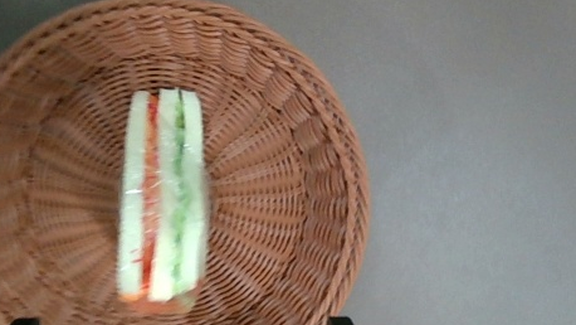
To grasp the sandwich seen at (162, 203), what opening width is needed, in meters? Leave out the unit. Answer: 0.057
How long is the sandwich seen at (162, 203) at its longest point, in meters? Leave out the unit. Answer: 0.144
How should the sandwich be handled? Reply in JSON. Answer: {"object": "sandwich", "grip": "gentle, across its narrow sides", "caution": "soft, so avoid squeezing it"}
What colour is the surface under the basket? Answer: The surface is grey.
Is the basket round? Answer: Yes, the basket looks round.
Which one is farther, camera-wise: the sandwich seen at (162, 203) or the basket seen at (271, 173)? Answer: basket
